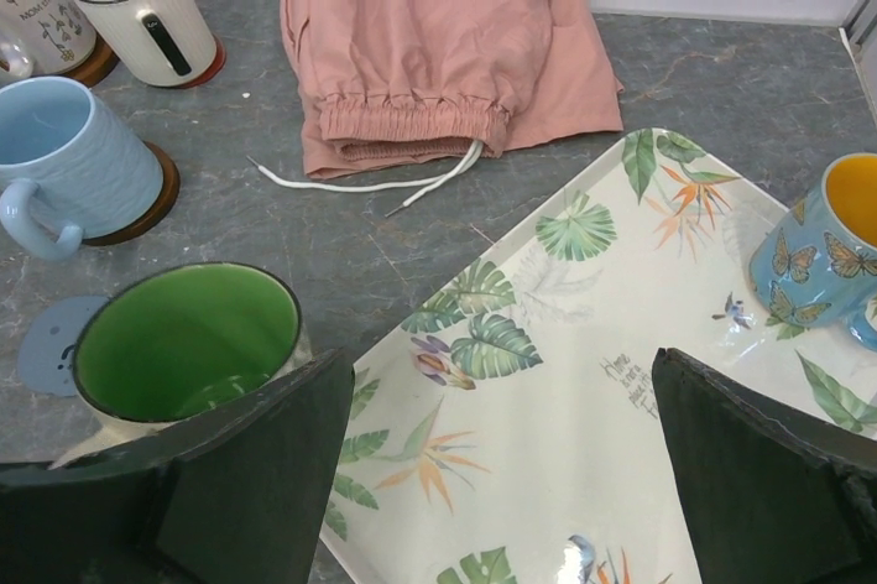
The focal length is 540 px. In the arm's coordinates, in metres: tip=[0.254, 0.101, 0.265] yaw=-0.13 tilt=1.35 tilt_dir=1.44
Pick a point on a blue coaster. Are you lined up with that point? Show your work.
Blue coaster: at (45, 353)
Where the gripper would land, going straight down: (501, 481)
Offset right in the image: about -0.356 m
Offset up in the image: about 0.093 m
Image right, in the arm's axes = (cos(yaw), sin(yaw)) = (cos(-0.13), sin(-0.13)) = (0.992, -0.130)
Image up, in the arm's axes = (-sin(yaw), cos(yaw)) = (0.130, 0.992)
Move = offset right * image right + offset up * image up = -0.356 * (0.992, -0.130) + 0.093 * (0.130, 0.992) = (-0.341, 0.139) m
Goal = tip + move = (0.254, 0.101) + (-0.341, 0.139) = (-0.087, 0.240) m
Distance to move = sqrt((-0.341)^2 + 0.139^2) = 0.368 m
Lined up (within 0.02 m)? 0.368 >= 0.02, so no
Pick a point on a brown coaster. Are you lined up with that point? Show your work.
Brown coaster: at (157, 210)
Where the gripper would land, going straight down: (501, 481)
Offset right in the image: about -0.300 m
Offset up in the image: about 0.220 m
Image right, in the arm's axes = (cos(yaw), sin(yaw)) = (cos(-0.13), sin(-0.13)) = (0.992, -0.130)
Image up, in the arm's axes = (-sin(yaw), cos(yaw)) = (0.130, 0.992)
Move = offset right * image right + offset up * image up = -0.300 * (0.992, -0.130) + 0.220 * (0.130, 0.992) = (-0.269, 0.257) m
Goal = tip + move = (0.254, 0.101) + (-0.269, 0.257) = (-0.015, 0.358) m
Distance to move = sqrt((-0.269)^2 + 0.257^2) = 0.372 m
Lined up (within 0.02 m)? 0.372 >= 0.02, so no
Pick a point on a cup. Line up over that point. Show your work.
Cup: at (857, 240)
Where the gripper would land, going straight down: (501, 481)
Offset right in the image: about 0.221 m
Offset up in the image: about 0.128 m
Image right, in the arm's axes = (cos(yaw), sin(yaw)) = (cos(-0.13), sin(-0.13)) = (0.992, -0.130)
Image up, in the arm's axes = (-sin(yaw), cos(yaw)) = (0.130, 0.992)
Move = offset right * image right + offset up * image up = 0.221 * (0.992, -0.130) + 0.128 * (0.130, 0.992) = (0.236, 0.098) m
Goal = tip + move = (0.254, 0.101) + (0.236, 0.098) = (0.490, 0.199) m
Distance to move = sqrt(0.236^2 + 0.098^2) = 0.256 m
Lined up already (within 0.02 m)? 0.256 >= 0.02, so no
